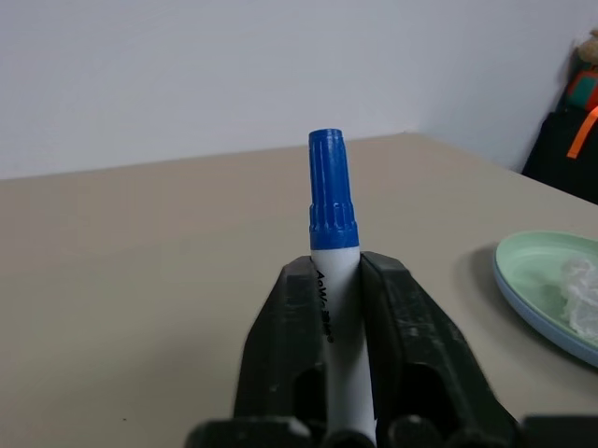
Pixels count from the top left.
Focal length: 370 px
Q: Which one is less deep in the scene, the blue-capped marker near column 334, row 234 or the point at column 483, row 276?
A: the blue-capped marker near column 334, row 234
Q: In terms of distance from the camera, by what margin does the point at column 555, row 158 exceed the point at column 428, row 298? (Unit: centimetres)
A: 90.4 centimetres
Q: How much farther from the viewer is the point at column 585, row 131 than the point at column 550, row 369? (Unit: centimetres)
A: 66.1 centimetres
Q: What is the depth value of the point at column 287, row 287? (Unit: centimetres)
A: 7.8 centimetres
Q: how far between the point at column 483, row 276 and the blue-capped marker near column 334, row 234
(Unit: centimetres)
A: 29.9 centimetres
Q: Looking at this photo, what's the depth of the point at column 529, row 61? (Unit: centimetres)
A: 85.6 centimetres
